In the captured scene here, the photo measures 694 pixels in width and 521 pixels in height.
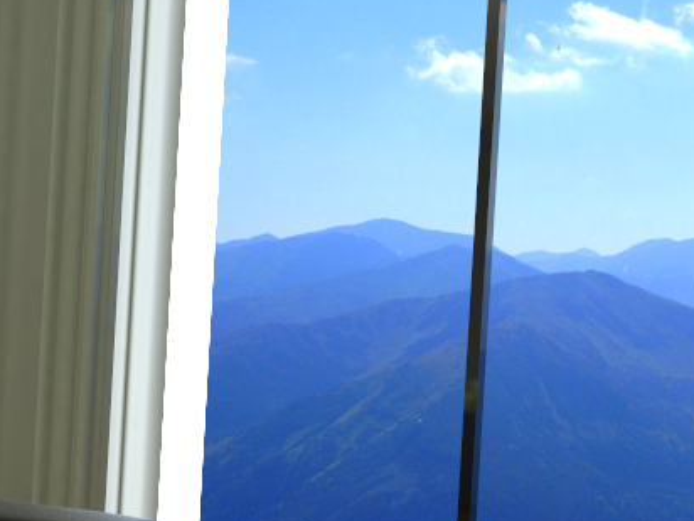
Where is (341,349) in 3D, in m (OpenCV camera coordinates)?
(-0.05, 0.67, 11.19)

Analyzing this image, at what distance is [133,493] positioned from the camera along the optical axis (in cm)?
517

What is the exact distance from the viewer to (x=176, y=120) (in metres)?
5.18

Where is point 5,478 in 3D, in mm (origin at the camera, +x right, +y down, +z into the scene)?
(-1237, 789, 5313)

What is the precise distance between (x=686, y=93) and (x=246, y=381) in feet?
12.3

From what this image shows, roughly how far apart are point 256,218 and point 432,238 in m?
1.31

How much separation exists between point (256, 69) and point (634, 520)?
4264 millimetres

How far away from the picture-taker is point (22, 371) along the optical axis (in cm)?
533

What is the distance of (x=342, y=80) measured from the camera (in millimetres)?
11257

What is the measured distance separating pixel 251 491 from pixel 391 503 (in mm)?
1048

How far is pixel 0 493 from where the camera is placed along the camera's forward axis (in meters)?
5.31

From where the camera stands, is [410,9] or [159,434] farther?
[410,9]

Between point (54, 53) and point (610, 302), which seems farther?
point (610, 302)

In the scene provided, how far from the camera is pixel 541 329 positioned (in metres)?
11.1

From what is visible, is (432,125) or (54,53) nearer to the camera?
(54,53)

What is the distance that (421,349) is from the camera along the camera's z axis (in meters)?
11.2

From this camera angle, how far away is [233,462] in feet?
36.1

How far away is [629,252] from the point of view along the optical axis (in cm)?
1099

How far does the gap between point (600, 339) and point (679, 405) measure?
2.35 feet

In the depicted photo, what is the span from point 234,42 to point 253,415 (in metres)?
2.76

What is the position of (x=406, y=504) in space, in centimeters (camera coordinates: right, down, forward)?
(44, 182, 1116)
